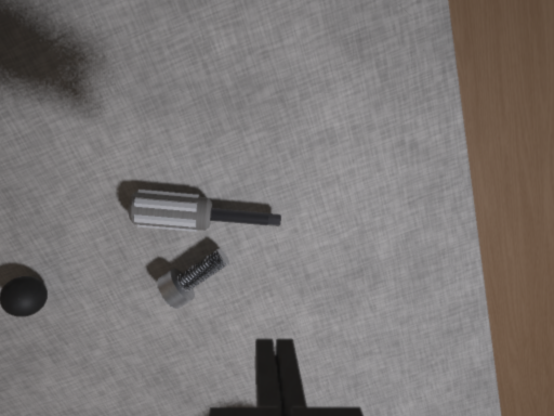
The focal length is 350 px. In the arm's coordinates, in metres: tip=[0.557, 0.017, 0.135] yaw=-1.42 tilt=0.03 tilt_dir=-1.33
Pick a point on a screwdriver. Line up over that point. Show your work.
Screwdriver: pixel (187, 211)
Where the gripper would land: (248, 201)
Error right in the image ≈ -0.046 m
Error up in the image ≈ -0.001 m
Image right, in the arm's axes = (cos(yaw), sin(yaw)) = (cos(-1.42), sin(-1.42)) = (0.150, -0.989)
Image up, in the arm's axes = (-sin(yaw), cos(yaw)) = (0.989, 0.150)
Move = error right · image right + error up · image up = -0.046 · (0.150, -0.989) + (-0.001) · (0.989, 0.150) = (-0.008, 0.045) m
New position = tip + move = (0.557, 0.017) + (-0.008, 0.045) = (0.549, 0.062) m
Distance to move = √((-0.008)² + 0.045²) = 0.046 m
Lined up before the move (within 0.02 m)? 0.046 ≥ 0.02, so no
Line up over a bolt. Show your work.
Bolt: pixel (183, 284)
Where the gripper would land: (248, 201)
Error right in the image ≈ -0.053 m
Error up in the image ≈ -0.063 m
Image right, in the arm's axes = (cos(yaw), sin(yaw)) = (cos(-1.42), sin(-1.42)) = (0.150, -0.989)
Image up, in the arm's axes = (-sin(yaw), cos(yaw)) = (0.989, 0.150)
Move = error right · image right + error up · image up = -0.053 · (0.150, -0.989) + (-0.063) · (0.989, 0.150) = (-0.070, 0.043) m
New position = tip + move = (0.557, 0.017) + (-0.070, 0.043) = (0.487, 0.060) m
Distance to move = √((-0.070)² + 0.043²) = 0.082 m
Lined up before the move (within 0.02 m)? 0.082 ≥ 0.02, so no
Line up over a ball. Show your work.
Ball: pixel (23, 296)
Where the gripper would land: (248, 201)
Error right in the image ≈ -0.173 m
Error up in the image ≈ -0.068 m
Image right, in the arm's axes = (cos(yaw), sin(yaw)) = (cos(-1.42), sin(-1.42)) = (0.150, -0.989)
Image up, in the arm's axes = (-sin(yaw), cos(yaw)) = (0.989, 0.150)
Move = error right · image right + error up · image up = -0.173 · (0.150, -0.989) + (-0.068) · (0.989, 0.150) = (-0.093, 0.161) m
New position = tip + move = (0.557, 0.017) + (-0.093, 0.161) = (0.464, 0.178) m
Distance to move = √((-0.093)² + 0.161²) = 0.186 m
Lined up before the move (within 0.02 m)? 0.186 ≥ 0.02, so no
